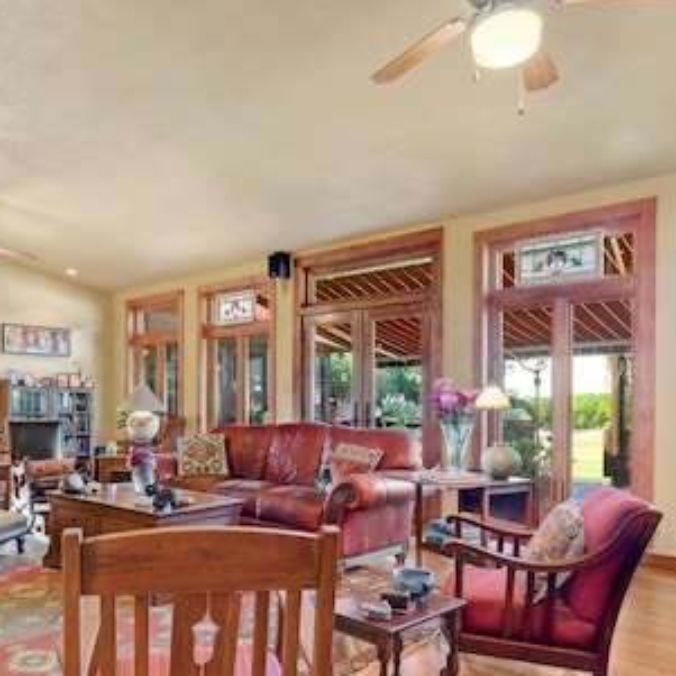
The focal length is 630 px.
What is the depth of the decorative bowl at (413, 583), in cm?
237.3
